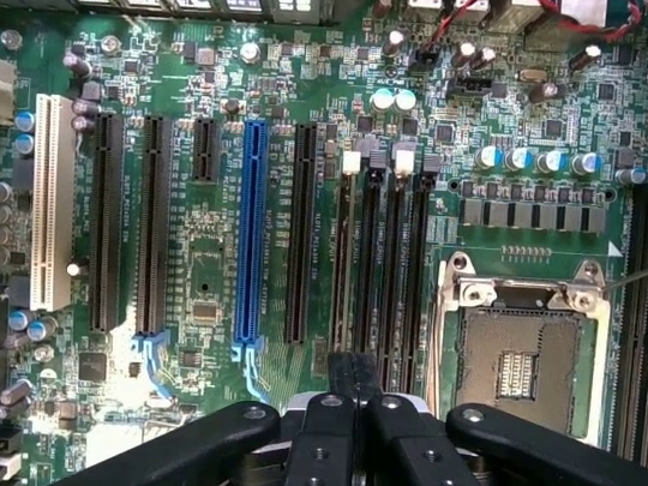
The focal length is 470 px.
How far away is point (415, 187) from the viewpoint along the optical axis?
193mm

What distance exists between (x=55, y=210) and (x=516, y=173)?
187 millimetres

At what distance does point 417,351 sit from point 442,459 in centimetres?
11.5

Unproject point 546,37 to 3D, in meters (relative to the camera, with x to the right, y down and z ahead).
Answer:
(0.089, -0.082, 0.187)

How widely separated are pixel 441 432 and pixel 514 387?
12.1 cm

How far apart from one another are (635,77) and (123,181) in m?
0.218

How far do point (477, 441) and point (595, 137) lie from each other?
15.5 centimetres

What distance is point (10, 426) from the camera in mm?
199

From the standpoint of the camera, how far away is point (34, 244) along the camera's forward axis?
18.0cm

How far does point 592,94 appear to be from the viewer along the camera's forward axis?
197 mm

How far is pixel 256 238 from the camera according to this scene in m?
0.191

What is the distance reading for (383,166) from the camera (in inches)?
7.01

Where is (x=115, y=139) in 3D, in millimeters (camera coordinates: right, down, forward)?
(-84, -42, 187)

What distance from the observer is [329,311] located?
20.0cm

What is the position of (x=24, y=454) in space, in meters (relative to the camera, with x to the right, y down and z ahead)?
(-0.129, 0.091, 0.200)

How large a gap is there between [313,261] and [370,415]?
92 millimetres

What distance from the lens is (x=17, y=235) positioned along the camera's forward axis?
0.194 m

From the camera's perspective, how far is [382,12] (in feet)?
0.613
